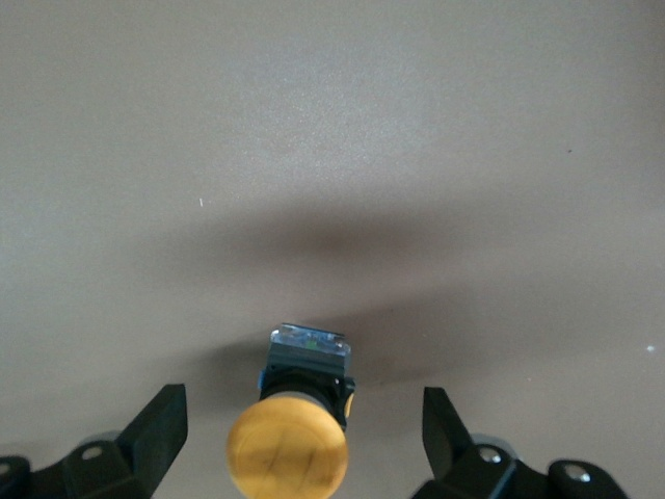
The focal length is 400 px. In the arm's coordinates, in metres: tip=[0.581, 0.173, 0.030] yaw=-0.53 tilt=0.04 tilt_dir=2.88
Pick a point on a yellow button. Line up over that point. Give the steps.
Yellow button: at (287, 448)
Where the gripper would land: (308, 397)
Error right in the image ≈ -0.003 m
Error up in the image ≈ 0.005 m (as if seen from straight overhead; perspective puts the point's pixel below the landing spot)
Image right, in the arm's axes = (cos(yaw), sin(yaw)) = (cos(-0.53), sin(-0.53)) = (0.863, -0.506)
Image up, in the arm's axes = (-sin(yaw), cos(yaw)) = (0.506, 0.863)
Move = error right × image right + error up × image up = -0.003 × (0.863, -0.506) + 0.005 × (0.506, 0.863) = (0.000, 0.006) m
Goal = tip + move = (0.581, 0.173) + (0.000, 0.006) = (0.581, 0.179) m
Distance to move = √(0.000² + 0.006²) = 0.006 m
Lined up before moving (within 0.02 m)? 0.006 < 0.02, so yes
